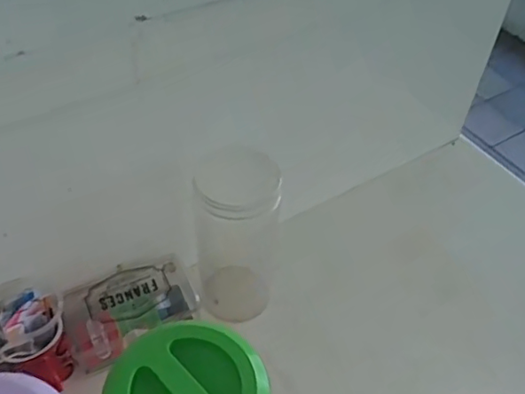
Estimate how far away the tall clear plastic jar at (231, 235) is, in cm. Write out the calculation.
Edge pixels: (237, 147), (237, 323)
Physical span: about 19.8 cm
Apparent span = 323 - 147 = 176 px
Focal length: about 560 px
Depth = focal length * physical span / apparent span = 560 * 19.8 / 176 = 63.0 cm
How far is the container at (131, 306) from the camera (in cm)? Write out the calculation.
Edge pixels: (68, 338), (187, 277)
Physical span: about 15.2 cm
Apparent span = sqrt((187 - 68)^2 + (338 - 277)^2) = 134 px
Depth = focal length * physical span / apparent span = 560 * 15.2 / 134 = 63.5 cm
